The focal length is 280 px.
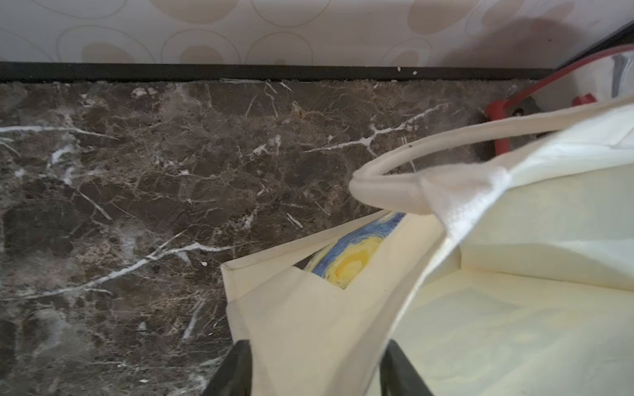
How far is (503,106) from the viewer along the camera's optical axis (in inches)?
18.10

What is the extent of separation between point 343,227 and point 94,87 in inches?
13.54

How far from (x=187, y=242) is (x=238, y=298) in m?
0.087

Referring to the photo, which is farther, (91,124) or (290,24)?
(290,24)

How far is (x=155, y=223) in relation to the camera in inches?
12.37

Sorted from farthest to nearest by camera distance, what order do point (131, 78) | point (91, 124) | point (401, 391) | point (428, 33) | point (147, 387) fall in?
point (428, 33), point (131, 78), point (91, 124), point (147, 387), point (401, 391)

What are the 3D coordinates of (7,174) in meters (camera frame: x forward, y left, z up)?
(0.284, 0.323, 0.023)

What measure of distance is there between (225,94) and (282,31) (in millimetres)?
111

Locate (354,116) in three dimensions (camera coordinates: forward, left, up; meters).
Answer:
(0.422, -0.057, 0.117)

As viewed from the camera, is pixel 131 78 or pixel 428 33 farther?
pixel 428 33

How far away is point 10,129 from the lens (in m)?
0.292

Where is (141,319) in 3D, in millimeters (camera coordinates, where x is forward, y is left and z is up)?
(292, 187, -122)

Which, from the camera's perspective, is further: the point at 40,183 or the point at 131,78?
the point at 131,78

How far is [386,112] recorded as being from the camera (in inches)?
17.42

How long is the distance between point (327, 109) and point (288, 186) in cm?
12.9

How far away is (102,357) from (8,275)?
0.389 ft

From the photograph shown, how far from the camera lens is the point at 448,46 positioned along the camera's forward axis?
18.90 inches

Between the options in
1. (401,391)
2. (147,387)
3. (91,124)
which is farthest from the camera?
(91,124)

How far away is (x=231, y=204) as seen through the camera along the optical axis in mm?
343

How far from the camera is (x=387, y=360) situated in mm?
84

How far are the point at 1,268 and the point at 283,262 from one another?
0.914 feet

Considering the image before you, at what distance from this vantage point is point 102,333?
0.918ft

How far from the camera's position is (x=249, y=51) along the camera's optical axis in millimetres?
391
